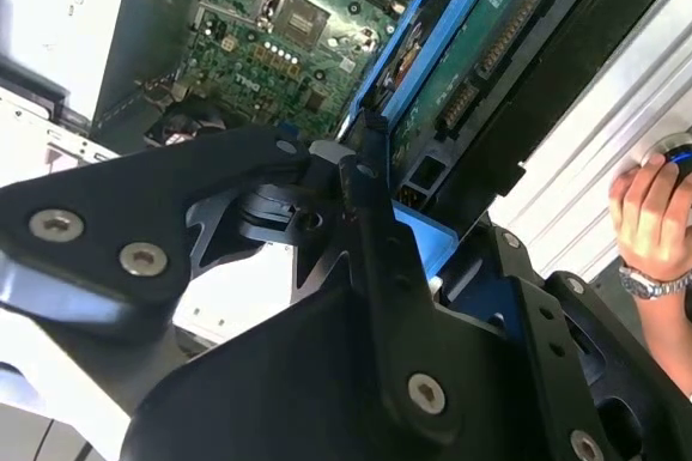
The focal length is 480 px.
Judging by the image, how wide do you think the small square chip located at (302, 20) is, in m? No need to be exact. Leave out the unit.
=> 0.04
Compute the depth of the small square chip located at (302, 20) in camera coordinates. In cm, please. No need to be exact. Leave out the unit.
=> 45
